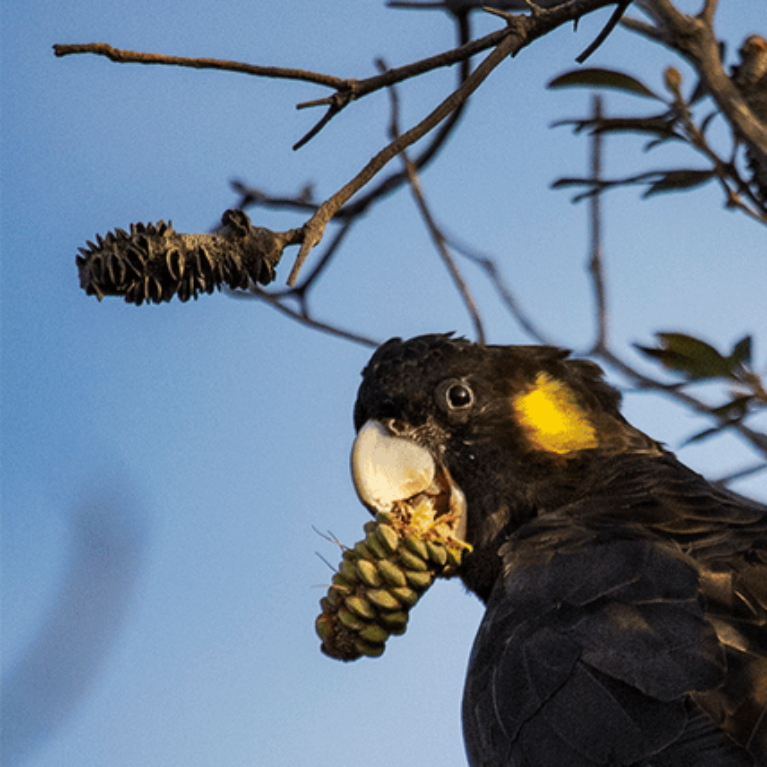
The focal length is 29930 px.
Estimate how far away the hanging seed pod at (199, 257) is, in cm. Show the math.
Opposite edges: (76, 265), (300, 233)
Actual size ≈ 8.8 cm
Apparent size = √((300 − 76)² + (265 − 233)²) = 226 px
Distance from the camera = focal length × actual size / apparent size = 29930 × 8.8 / 226 = 1165.4 cm
